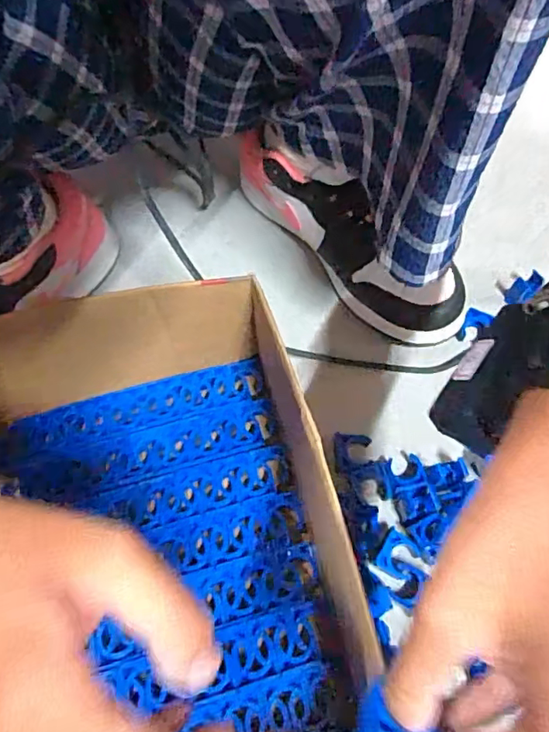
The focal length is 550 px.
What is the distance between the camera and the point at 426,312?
423 mm

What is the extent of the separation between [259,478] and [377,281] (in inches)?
6.90

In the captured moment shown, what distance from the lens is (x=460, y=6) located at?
0.645ft

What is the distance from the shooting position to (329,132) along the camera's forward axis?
34.3cm

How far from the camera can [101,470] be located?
1.299 feet

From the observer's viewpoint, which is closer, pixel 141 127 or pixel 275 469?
pixel 275 469

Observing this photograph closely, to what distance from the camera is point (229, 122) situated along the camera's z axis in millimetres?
397

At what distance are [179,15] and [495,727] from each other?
350 millimetres

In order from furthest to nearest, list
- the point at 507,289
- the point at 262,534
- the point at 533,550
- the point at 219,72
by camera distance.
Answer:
the point at 507,289 > the point at 262,534 > the point at 219,72 > the point at 533,550

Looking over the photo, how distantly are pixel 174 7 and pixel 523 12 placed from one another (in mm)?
187

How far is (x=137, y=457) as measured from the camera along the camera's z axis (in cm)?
40.0

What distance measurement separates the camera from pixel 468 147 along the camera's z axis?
224 mm

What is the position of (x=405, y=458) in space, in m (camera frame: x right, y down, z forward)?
(0.099, 0.069, 0.408)

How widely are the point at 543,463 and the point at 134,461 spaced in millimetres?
287

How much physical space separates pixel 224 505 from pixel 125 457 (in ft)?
0.26

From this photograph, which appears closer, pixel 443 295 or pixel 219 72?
pixel 219 72

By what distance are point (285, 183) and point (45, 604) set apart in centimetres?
33.9

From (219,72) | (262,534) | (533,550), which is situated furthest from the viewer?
(262,534)

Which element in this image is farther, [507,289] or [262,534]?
[507,289]

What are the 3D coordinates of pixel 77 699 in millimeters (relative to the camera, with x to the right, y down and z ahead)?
(-52, 89, 153)

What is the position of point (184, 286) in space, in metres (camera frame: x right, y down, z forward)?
(-0.054, -0.049, 0.342)

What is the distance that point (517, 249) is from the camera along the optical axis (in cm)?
52.5

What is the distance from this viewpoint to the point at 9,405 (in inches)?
15.75
